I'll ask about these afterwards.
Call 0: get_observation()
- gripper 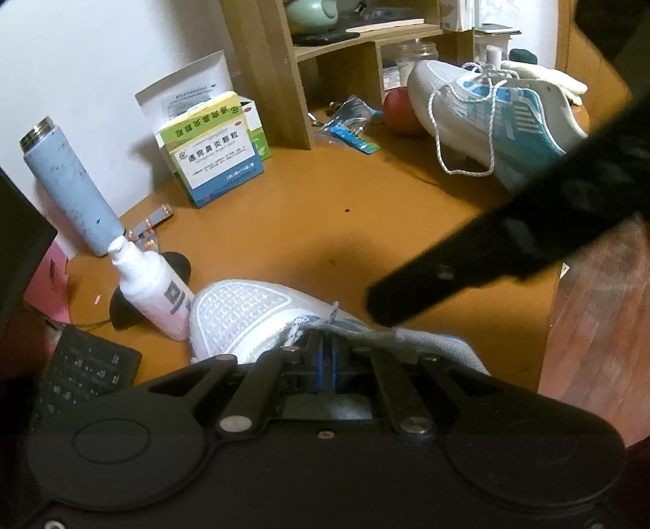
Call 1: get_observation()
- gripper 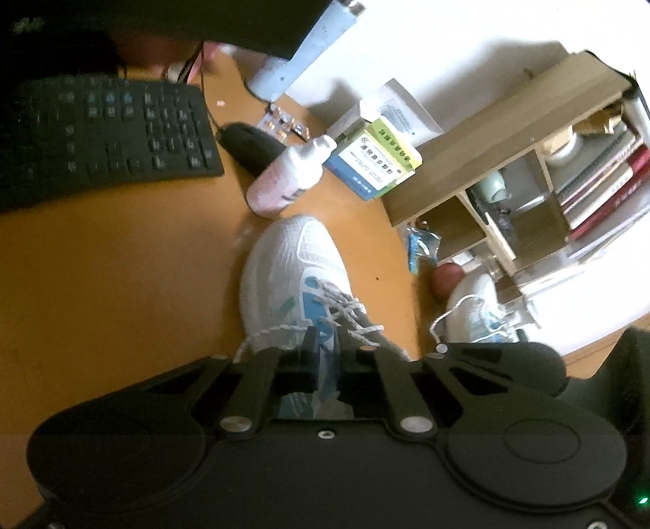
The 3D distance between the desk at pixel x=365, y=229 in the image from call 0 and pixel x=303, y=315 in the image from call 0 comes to 14.7 centimeters.
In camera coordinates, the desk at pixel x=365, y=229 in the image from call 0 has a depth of 29.5 centimeters.
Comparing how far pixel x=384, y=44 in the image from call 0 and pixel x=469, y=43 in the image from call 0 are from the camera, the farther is pixel x=469, y=43 in the image from call 0.
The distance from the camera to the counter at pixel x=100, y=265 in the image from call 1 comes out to 18.0 centimeters.
